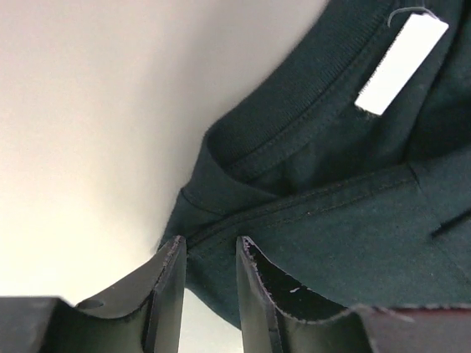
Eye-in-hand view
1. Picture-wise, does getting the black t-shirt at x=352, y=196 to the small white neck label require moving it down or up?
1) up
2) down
1
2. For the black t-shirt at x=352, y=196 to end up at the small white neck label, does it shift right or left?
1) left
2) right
2
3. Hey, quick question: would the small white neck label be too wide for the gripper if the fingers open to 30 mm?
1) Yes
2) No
2
